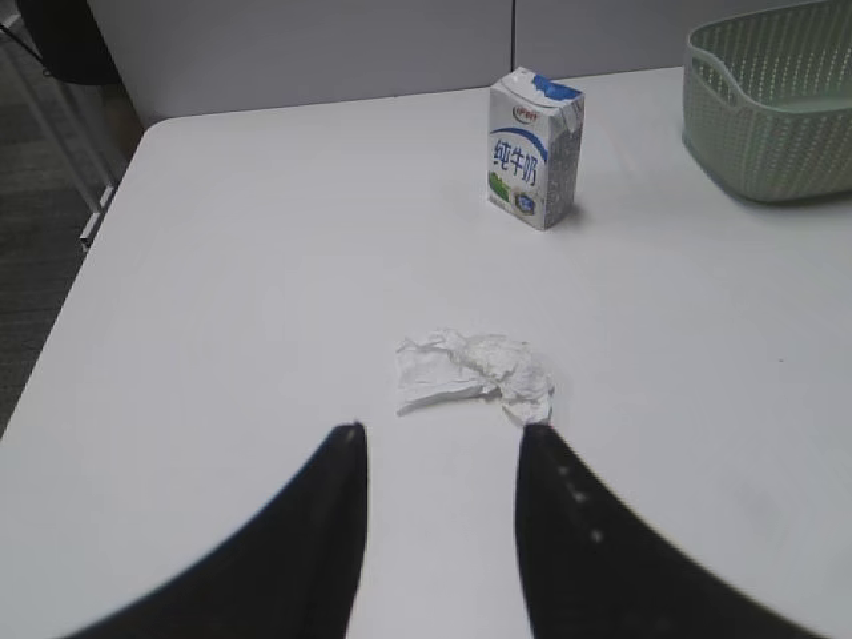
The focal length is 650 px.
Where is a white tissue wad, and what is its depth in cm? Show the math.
Position in the image: (445, 366)
Edge pixels: (398, 369), (552, 382)
Size in pixels = √((552 − 398)² + (382 − 369)²) = 155 px
Physical size ≈ 10.0 cm
Distance = focal length × physical size ÷ size in pixels = 650 × 10.0 ÷ 155 = 41.9 cm
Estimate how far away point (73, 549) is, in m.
0.365
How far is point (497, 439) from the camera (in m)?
0.392
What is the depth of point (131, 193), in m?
0.614
